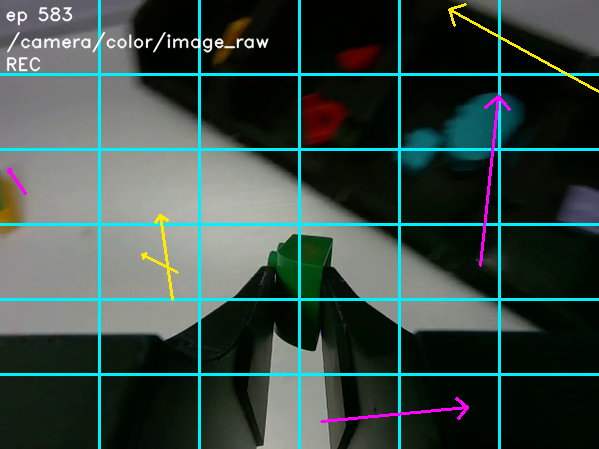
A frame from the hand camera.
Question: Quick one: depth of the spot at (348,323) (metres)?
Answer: 0.087 m

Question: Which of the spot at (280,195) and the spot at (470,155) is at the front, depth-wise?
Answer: The spot at (470,155)

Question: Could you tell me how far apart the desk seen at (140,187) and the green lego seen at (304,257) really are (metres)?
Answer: 0.330 m

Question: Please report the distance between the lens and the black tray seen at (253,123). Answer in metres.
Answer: 0.368 m

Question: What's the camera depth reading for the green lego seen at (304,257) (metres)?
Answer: 0.133 m

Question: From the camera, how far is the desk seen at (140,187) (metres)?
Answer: 0.407 m

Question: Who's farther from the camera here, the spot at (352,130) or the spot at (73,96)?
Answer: The spot at (73,96)

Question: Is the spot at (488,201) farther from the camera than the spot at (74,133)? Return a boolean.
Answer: False

